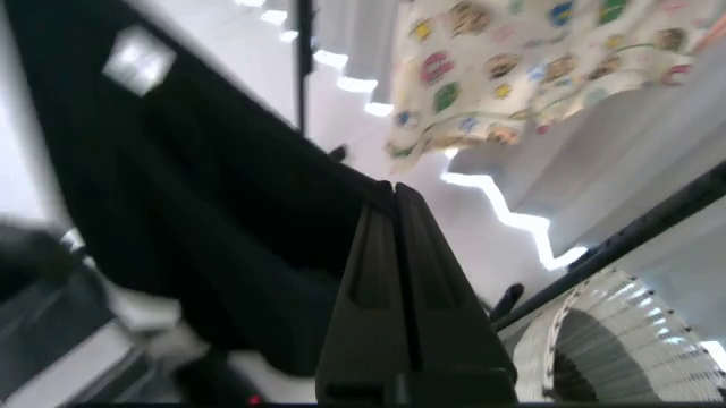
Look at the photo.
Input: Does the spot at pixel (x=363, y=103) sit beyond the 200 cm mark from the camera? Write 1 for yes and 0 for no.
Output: 0
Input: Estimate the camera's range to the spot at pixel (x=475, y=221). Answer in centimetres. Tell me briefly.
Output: Roughly 125 cm from the viewpoint.
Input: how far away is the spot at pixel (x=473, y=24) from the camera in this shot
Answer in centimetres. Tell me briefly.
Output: Estimated at 45 cm.
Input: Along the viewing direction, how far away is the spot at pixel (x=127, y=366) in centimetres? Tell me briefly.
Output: Around 48 cm.
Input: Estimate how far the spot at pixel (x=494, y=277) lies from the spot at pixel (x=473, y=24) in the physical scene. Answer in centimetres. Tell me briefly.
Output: Straight line: 88 cm.
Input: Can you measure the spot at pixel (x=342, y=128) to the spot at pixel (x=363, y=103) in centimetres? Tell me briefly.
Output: About 17 cm apart.
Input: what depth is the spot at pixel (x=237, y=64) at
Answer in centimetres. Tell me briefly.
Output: Roughly 153 cm from the viewpoint.
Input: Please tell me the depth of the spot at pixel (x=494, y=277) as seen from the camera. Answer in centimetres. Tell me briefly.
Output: The depth is 115 cm.
